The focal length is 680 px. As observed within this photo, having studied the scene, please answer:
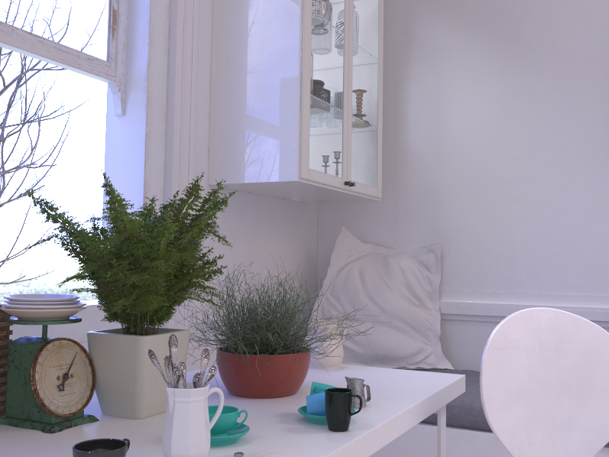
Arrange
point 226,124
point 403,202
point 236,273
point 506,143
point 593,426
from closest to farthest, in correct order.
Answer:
point 593,426
point 226,124
point 236,273
point 506,143
point 403,202

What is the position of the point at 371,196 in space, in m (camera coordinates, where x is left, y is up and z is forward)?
(-0.30, 0.15, 3.02)

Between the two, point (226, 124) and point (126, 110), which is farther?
point (226, 124)

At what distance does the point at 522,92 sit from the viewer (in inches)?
118

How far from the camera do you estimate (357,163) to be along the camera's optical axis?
2.88m

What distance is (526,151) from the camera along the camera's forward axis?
117 inches

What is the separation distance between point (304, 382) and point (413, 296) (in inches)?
51.7

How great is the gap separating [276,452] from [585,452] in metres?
0.87

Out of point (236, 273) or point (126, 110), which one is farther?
point (236, 273)

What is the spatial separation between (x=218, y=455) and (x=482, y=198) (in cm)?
217

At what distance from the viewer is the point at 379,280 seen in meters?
3.09

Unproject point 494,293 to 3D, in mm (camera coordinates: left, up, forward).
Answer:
(-845, -291, 2994)

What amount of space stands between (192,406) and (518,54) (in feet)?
8.13

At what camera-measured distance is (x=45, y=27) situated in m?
2.10

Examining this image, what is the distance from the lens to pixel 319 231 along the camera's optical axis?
3417 mm

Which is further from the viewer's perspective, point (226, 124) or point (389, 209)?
point (389, 209)

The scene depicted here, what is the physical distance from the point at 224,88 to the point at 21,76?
1308 millimetres

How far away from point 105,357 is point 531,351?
998 mm

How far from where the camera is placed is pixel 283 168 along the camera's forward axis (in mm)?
2442

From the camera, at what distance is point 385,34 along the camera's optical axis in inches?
130

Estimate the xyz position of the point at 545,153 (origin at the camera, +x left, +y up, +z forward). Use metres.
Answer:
(-1.06, 0.33, 2.93)

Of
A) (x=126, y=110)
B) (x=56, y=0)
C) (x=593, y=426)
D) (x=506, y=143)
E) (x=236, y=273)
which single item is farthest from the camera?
(x=506, y=143)

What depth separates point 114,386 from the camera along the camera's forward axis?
1430 mm
